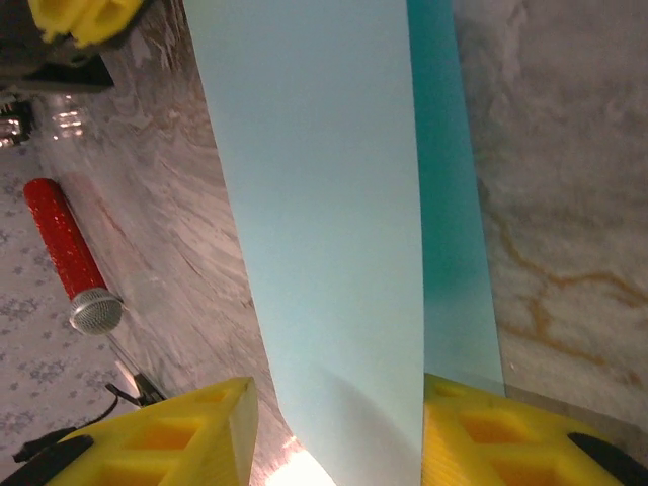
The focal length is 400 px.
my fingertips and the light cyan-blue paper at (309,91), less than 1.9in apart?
No

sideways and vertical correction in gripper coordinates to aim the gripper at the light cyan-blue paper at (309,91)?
0.2in to the left / 2.5in up

